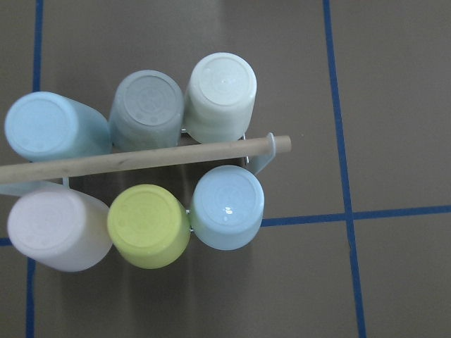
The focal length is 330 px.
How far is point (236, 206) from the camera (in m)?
0.258
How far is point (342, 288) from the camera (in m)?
0.412
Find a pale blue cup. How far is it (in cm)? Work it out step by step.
Pixel: (226, 214)
Opposite edges: (192, 199), (262, 216)
Size in the image = sqrt((262 - 192)^2 + (216 - 199)^2) = 72 px
Actual size ≈ 5.7 cm
Depth = focal length * actual size / size in the image = 330 * 5.7 / 72 = 26.1 cm
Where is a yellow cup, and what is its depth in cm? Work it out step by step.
Pixel: (149, 232)
Opposite edges: (116, 247), (181, 204)
Size in the image = sqrt((181 - 116)^2 + (247 - 204)^2) = 78 px
Actual size ≈ 5.9 cm
Depth = focal length * actual size / size in the image = 330 * 5.9 / 78 = 25.0 cm
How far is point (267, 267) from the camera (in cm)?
41.0
